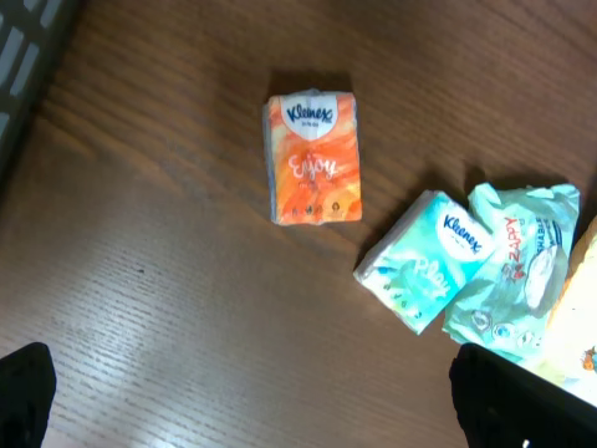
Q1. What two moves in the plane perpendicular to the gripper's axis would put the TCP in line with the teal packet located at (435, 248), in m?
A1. right by 0.111 m and down by 0.045 m

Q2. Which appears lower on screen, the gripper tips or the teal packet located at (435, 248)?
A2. the gripper tips

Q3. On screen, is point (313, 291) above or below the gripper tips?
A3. above

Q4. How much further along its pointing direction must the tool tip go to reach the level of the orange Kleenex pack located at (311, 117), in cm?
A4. 16.3 cm

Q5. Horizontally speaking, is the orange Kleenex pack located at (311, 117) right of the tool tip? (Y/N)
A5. Y

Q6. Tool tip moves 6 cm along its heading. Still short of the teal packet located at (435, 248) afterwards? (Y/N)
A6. Y

